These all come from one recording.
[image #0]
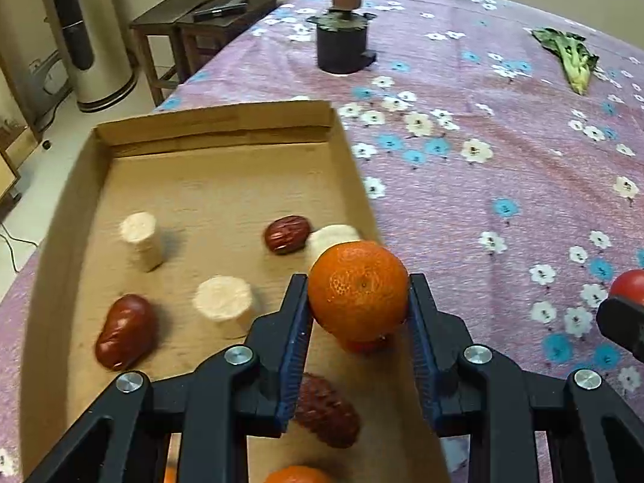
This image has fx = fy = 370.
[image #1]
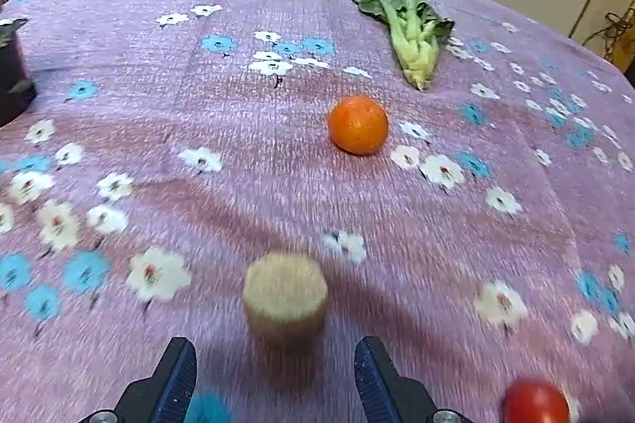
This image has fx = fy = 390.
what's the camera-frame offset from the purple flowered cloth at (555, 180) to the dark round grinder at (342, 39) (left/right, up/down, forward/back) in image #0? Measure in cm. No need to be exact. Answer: left 19 centimeters / up 15 centimeters / forward 7 centimeters
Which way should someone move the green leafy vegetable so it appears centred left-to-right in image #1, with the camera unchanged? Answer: left
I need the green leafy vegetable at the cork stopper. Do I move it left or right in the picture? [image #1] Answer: left
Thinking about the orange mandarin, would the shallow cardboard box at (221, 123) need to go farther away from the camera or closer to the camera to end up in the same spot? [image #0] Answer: closer
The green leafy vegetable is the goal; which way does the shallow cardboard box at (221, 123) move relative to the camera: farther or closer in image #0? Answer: farther
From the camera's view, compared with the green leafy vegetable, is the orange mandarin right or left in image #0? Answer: left
